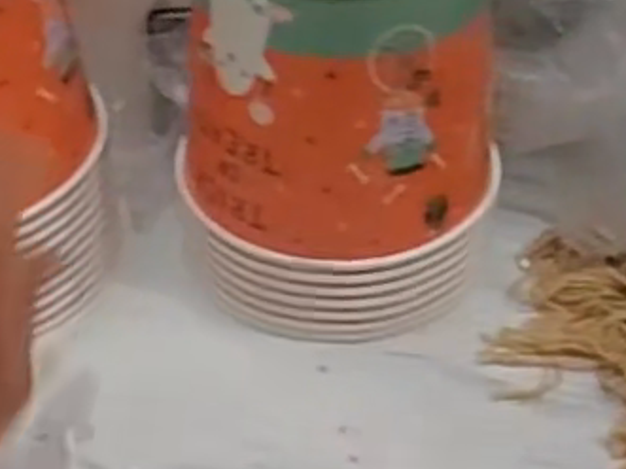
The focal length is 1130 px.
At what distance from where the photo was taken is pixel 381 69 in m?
0.48

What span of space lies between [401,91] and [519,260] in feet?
0.51

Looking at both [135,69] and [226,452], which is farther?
[135,69]

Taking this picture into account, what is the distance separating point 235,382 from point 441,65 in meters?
0.18

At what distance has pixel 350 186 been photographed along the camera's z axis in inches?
19.82

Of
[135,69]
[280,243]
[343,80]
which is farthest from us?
[135,69]

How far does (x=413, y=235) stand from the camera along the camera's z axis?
0.53 m

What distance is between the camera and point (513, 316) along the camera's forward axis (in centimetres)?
57.3

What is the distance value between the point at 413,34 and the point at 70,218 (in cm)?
20.2

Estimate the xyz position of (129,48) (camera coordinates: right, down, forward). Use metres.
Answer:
(-0.102, -0.104, 0.628)

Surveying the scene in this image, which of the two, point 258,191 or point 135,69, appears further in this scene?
point 135,69

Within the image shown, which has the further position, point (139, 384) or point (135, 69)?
point (135, 69)

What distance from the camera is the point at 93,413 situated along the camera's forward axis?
1.692 feet

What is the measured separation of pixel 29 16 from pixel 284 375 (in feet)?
0.67

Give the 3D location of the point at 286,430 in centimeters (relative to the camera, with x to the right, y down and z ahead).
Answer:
(-1.2, 8.8, 51.6)

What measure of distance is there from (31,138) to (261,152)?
104 millimetres

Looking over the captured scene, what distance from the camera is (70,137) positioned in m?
0.53

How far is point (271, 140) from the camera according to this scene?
498 millimetres

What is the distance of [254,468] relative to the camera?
49.8 centimetres

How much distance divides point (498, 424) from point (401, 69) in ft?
0.55

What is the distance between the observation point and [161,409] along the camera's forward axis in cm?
52.1

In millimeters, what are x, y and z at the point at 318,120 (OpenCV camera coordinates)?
(2, -49, 487)

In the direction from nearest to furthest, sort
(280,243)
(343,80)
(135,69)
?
(343,80) → (280,243) → (135,69)
